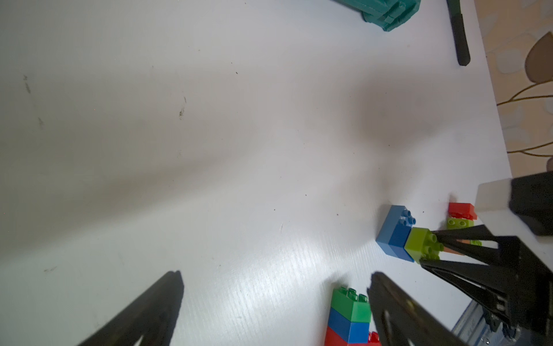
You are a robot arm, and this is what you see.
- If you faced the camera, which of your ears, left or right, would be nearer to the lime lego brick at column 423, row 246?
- left
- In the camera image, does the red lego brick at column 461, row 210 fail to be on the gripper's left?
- yes
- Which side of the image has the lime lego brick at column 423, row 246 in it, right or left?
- right
